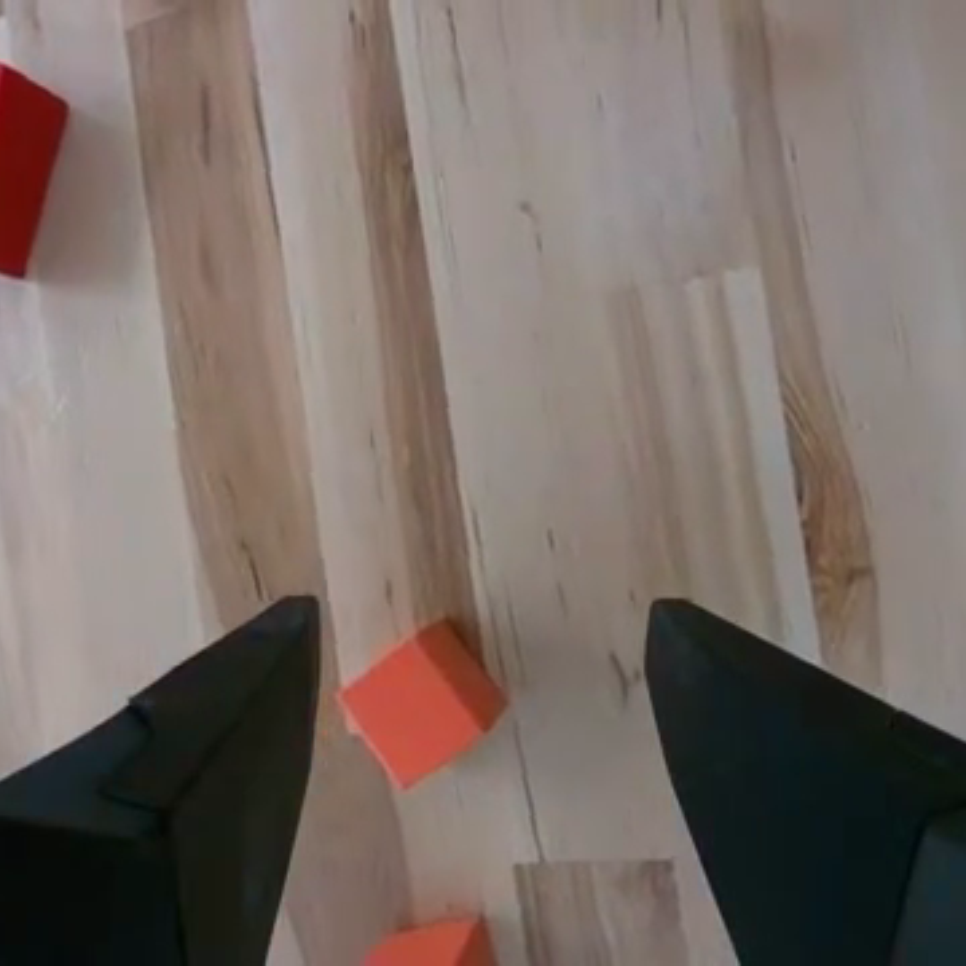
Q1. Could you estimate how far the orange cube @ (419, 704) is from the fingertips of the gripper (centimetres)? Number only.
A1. 11.4

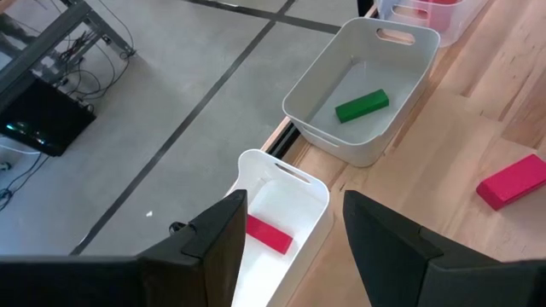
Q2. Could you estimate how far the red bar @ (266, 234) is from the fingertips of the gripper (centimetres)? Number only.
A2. 28.4

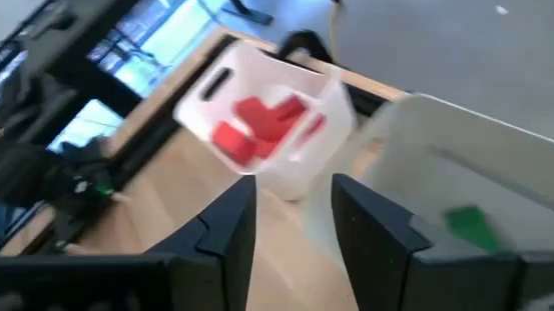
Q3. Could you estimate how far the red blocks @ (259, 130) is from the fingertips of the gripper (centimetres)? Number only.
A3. 27.2

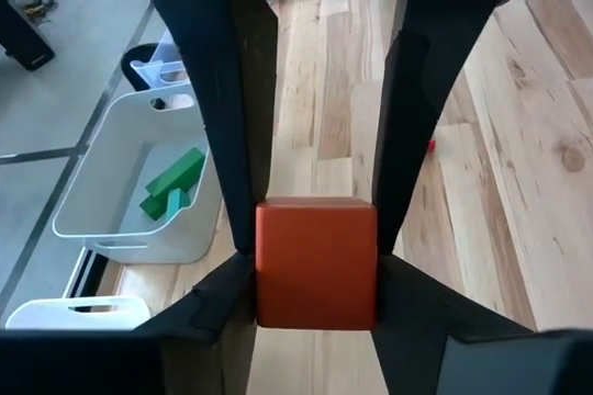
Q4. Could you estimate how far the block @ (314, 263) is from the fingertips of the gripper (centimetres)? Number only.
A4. 2.0

